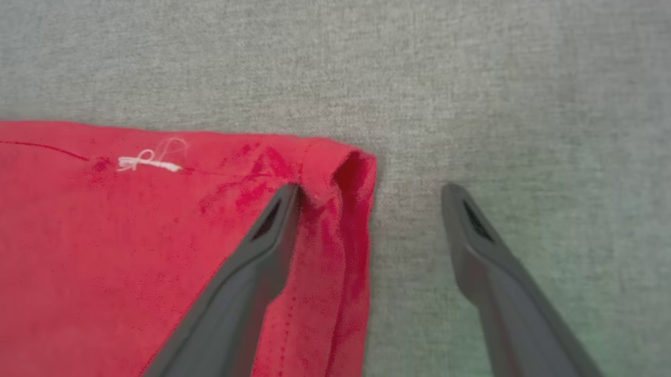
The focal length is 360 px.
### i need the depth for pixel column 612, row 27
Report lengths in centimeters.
about 9.8cm

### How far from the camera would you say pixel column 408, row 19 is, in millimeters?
about 116mm

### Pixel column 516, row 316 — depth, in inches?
about 2.6in

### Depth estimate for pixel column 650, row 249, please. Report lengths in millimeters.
about 88mm

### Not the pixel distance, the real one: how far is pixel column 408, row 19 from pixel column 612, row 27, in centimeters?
about 6.4cm

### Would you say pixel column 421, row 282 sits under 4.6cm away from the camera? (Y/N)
N

